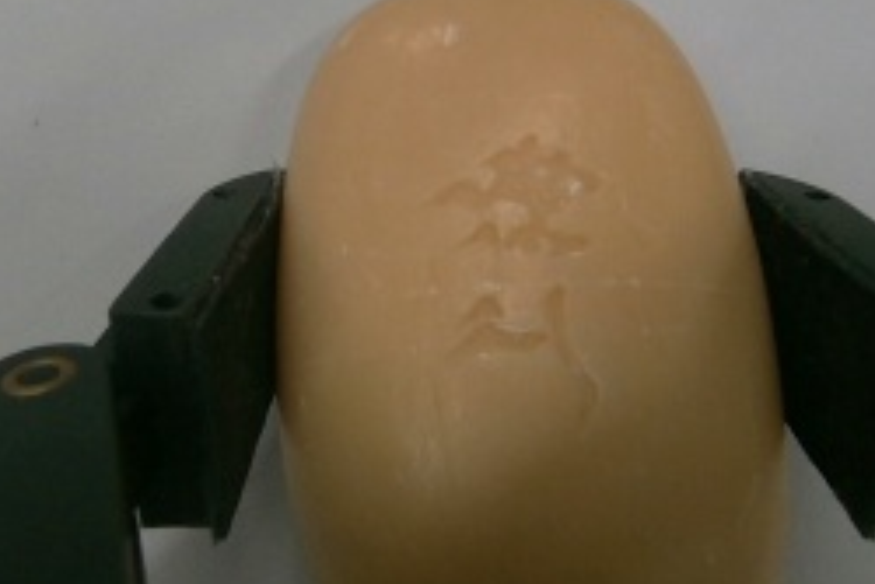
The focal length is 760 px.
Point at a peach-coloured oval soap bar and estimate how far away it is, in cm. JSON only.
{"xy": [530, 400], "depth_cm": 6.8}
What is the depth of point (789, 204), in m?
0.085
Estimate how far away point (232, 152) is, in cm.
11.5
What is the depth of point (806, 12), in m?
0.123
